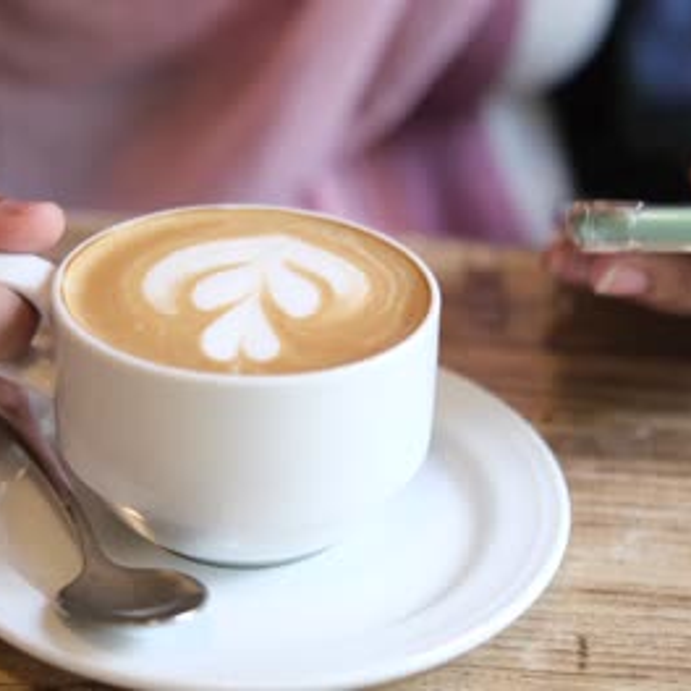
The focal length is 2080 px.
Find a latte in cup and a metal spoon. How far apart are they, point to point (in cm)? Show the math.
Latte in cup: pixel (247, 291), depth ≈ 56.0 cm
Metal spoon: pixel (98, 569), depth ≈ 54.7 cm
Offset in the image plane ≈ 8.3 cm
Depth offset = 56.0 - 54.7 = 1.3 cm
Straight-line distance = √(offset in the image plane² + depth offset²) = √(8.3² + 1.3²) = 8.4 cm
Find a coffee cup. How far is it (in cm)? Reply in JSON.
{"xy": [234, 375], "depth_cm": 51.8}
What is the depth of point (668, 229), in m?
0.60
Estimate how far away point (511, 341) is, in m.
0.71
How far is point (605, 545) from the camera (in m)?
0.60
